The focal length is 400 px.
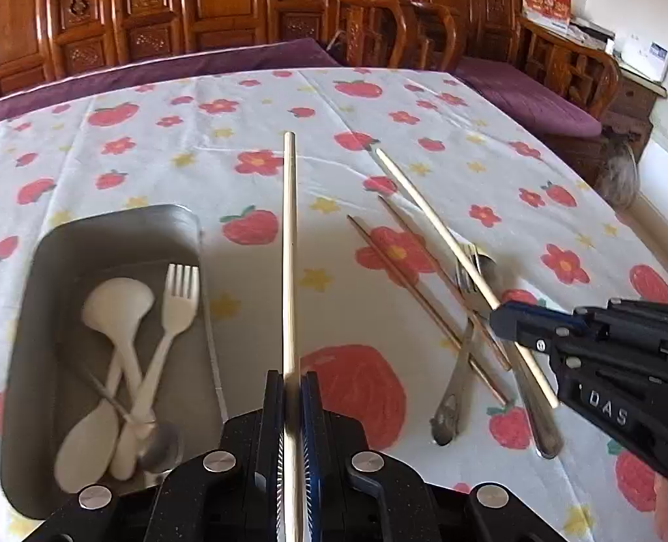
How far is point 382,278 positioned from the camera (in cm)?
31.4

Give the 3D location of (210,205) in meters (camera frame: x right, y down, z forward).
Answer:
(-0.113, -0.061, 0.355)

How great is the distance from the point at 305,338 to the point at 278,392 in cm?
16.3

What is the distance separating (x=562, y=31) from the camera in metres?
1.330

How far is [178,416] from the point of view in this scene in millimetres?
215

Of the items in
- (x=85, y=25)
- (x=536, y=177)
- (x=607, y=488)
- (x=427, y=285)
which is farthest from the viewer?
(x=85, y=25)

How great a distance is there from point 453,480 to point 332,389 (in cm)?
9.5

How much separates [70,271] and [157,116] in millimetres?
314

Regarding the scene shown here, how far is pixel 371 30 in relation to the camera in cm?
86.4

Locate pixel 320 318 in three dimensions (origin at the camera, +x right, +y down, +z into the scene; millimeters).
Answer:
(-9, 33, 280)

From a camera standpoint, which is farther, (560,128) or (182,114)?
(560,128)

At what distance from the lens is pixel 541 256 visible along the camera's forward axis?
36.0 cm

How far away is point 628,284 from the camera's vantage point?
35.1 centimetres

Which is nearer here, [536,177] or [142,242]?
[142,242]

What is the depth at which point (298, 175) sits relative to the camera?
15.84 inches

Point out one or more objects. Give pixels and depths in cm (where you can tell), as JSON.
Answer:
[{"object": "small metal spoon", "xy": [157, 444], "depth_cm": 18.7}, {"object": "tabletop", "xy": [424, 115], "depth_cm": 55.3}, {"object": "pale bamboo chopstick", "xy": [289, 245]}, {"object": "white fork", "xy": [170, 317], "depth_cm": 25.5}]

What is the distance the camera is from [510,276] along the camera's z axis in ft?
1.096

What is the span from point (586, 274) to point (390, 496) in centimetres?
38.0
